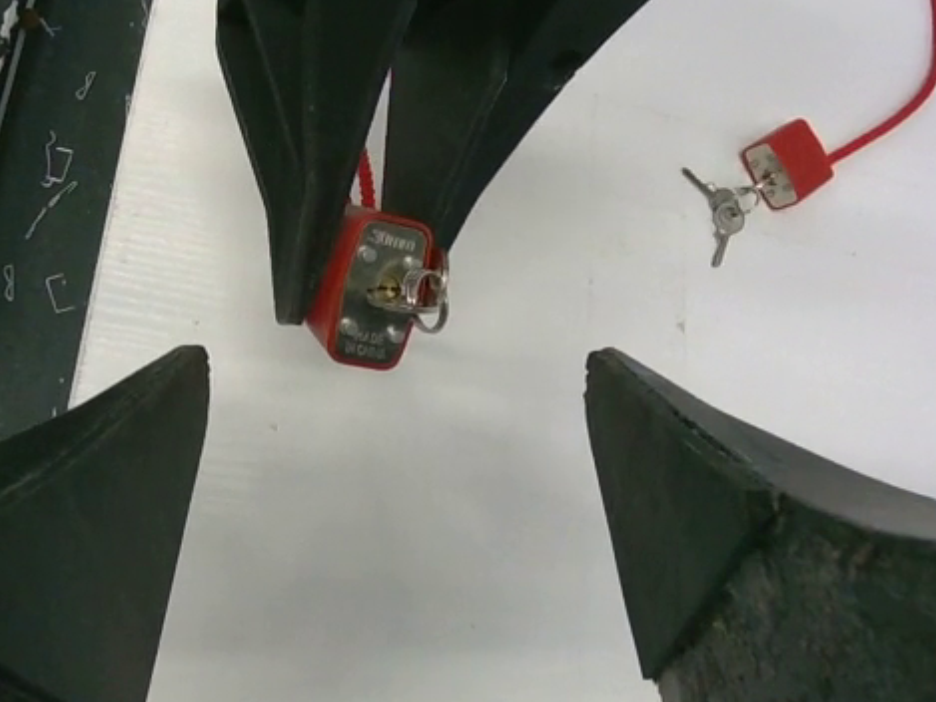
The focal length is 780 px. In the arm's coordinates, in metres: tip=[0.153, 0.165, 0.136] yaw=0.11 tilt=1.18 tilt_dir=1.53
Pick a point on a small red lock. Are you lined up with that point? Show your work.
Small red lock: pixel (380, 248)
Spot straight below the gripper: (270, 427)
Gap right in the image ≈ 0.000 m
Gap up in the image ≈ 0.027 m
Image right, in the arm's axes = (cos(yaw), sin(yaw)) = (cos(0.11), sin(0.11)) = (0.994, 0.110)
Image up, in the arm's axes = (-sin(yaw), cos(yaw)) = (-0.110, 0.994)
Move = gap right · image right + gap up · image up = 0.000 · (0.994, 0.110) + 0.027 · (-0.110, 0.994) = (-0.003, 0.027) m
Goal = tip + move = (0.153, 0.165) + (-0.003, 0.027) = (0.150, 0.192) m
Distance to move = √((-0.003)² + 0.027²) = 0.027 m
Lined up (within 0.02 m)? 0.027 ≥ 0.02, so no
